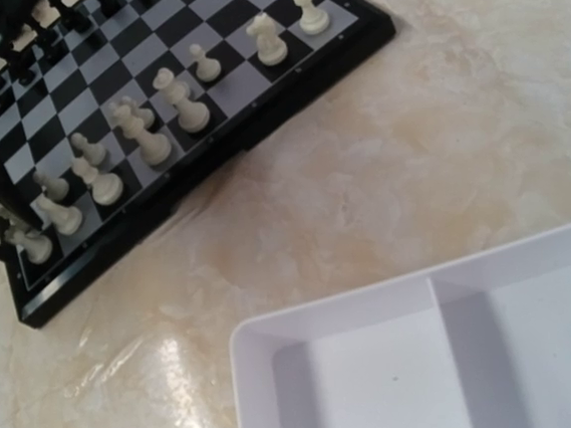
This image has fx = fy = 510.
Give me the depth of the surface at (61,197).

I'd estimate 308 millimeters.

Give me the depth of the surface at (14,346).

I'd estimate 291 millimeters.

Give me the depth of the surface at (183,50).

I'd estimate 332 millimeters.

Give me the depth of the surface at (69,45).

I'd estimate 401 millimeters.

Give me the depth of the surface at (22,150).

I'd estimate 355 millimeters.

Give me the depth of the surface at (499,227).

I'd estimate 215 millimeters.

